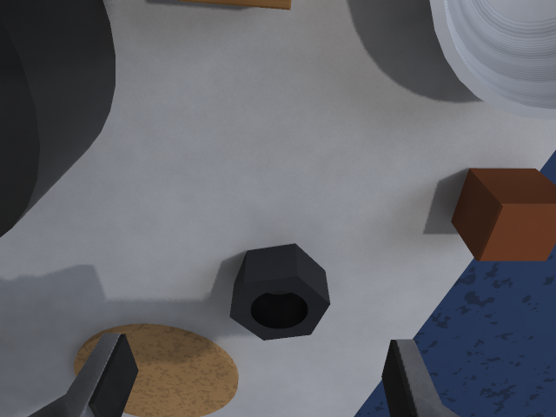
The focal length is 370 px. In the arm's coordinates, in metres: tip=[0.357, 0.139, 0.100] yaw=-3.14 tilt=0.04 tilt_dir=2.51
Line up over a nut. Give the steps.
Nut: pixel (280, 308)
Spot straight below the gripper: (261, 287)
Error right in the picture ≈ 0.008 m
Error up in the picture ≈ -0.027 m
Picture right, in the arm's axes = (cos(yaw), sin(yaw)) = (cos(-3.14), sin(-3.14)) = (-1.000, -0.002)
Picture up, in the arm's axes = (-sin(yaw), cos(yaw)) = (0.002, -1.000)
Move = error right × picture right + error up × picture up = 0.008 × (-1.000, -0.002) + (-0.027) × (0.002, -1.000) = (-0.008, 0.027) m
New position = tip + move = (0.357, 0.139) + (-0.008, 0.027) = (0.349, 0.166) m
Length of the move = √((-0.008)² + 0.027²) = 0.028 m
Already lined up (within 0.02 m)? 0.028 ≥ 0.02, so no
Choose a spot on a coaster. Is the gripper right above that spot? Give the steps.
Coaster: pixel (172, 371)
Spot straight below the gripper: (261, 287)
Error right in the picture ≈ -0.055 m
Error up in the picture ≈ -0.087 m
Picture right, in the arm's axes = (cos(yaw), sin(yaw)) = (cos(-3.14), sin(-3.14)) = (-1.000, -0.002)
Picture up, in the arm's axes = (-sin(yaw), cos(yaw)) = (0.002, -1.000)
Move = error right × picture right + error up × picture up = -0.055 × (-1.000, -0.002) + (-0.087) × (0.002, -1.000) = (0.055, 0.087) m
New position = tip + move = (0.357, 0.139) + (0.055, 0.087) = (0.412, 0.226) m
Length of the move = √(0.055² + 0.087²) = 0.103 m
Lined up (within 0.02 m)? 0.103 ≥ 0.02, so no
